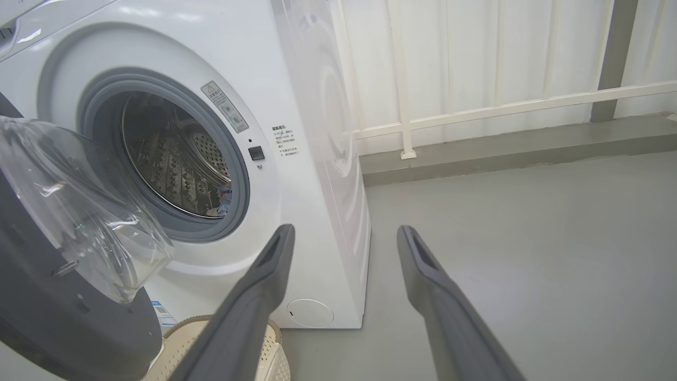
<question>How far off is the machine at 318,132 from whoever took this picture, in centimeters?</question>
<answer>About 43.4 centimeters.</answer>
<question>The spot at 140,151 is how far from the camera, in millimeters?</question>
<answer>Approximately 648 millimeters.</answer>
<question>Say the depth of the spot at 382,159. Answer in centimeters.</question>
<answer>138.6 centimeters, roughly.</answer>
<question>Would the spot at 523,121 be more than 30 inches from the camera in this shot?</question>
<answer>yes</answer>
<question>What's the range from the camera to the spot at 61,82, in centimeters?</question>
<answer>About 41.4 centimeters from the camera.</answer>
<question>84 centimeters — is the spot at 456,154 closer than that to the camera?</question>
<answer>no</answer>
